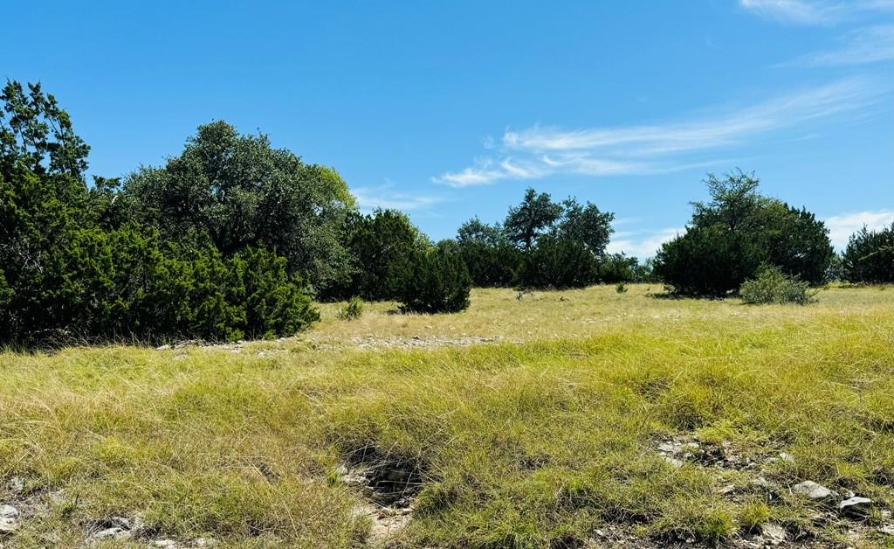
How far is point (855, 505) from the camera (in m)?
2.723
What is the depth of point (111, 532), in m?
2.814
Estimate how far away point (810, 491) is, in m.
2.850
